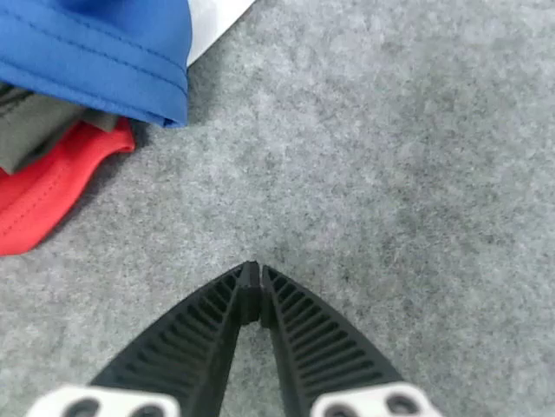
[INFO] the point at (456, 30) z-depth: 16 cm.
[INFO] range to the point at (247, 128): 15 cm.
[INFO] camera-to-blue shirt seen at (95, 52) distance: 10 cm.
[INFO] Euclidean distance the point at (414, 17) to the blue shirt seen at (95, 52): 12 cm.
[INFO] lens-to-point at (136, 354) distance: 8 cm.
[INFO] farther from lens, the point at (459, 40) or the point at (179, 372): The point at (459, 40).
